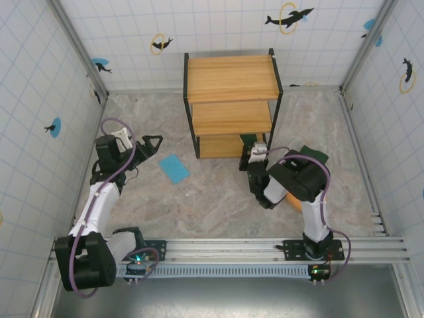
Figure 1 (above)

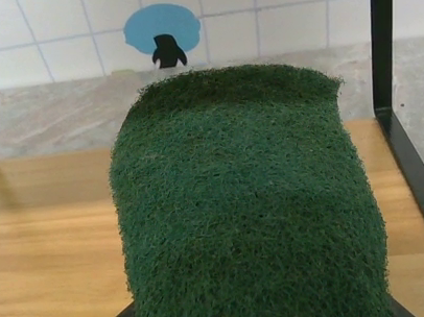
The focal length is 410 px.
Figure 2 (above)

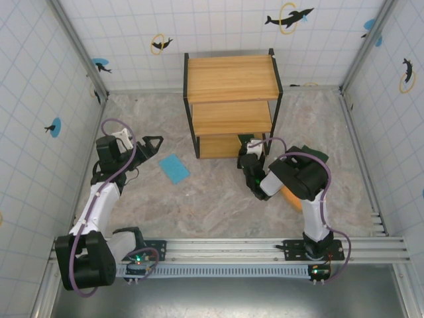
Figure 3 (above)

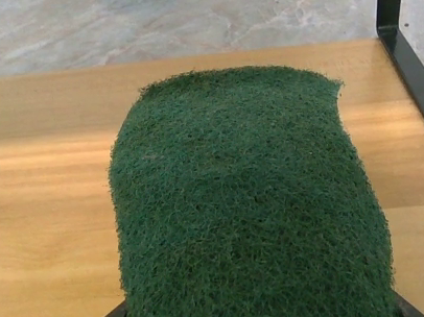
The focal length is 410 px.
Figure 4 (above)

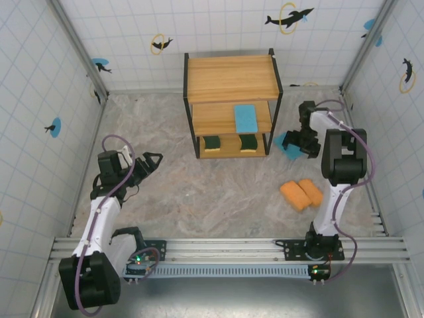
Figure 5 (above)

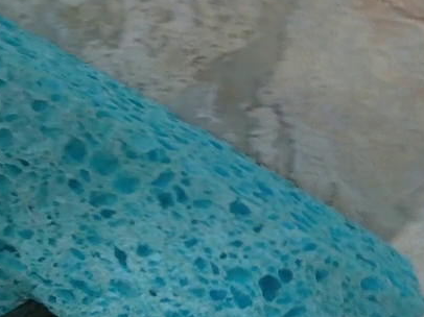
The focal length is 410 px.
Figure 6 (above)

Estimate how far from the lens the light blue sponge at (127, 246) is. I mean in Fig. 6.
7.7 cm.
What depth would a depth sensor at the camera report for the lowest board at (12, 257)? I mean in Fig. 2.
21.2 cm.
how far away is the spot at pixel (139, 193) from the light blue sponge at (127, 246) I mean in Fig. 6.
1.1 cm.
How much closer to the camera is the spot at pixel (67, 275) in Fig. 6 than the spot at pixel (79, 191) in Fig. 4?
8.0 cm.
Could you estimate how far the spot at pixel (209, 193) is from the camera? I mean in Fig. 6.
7.2 cm.
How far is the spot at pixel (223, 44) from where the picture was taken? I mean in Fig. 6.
7.5 cm.
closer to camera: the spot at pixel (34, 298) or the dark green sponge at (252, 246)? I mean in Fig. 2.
The dark green sponge at (252, 246).
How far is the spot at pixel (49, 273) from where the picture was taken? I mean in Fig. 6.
8.1 cm.
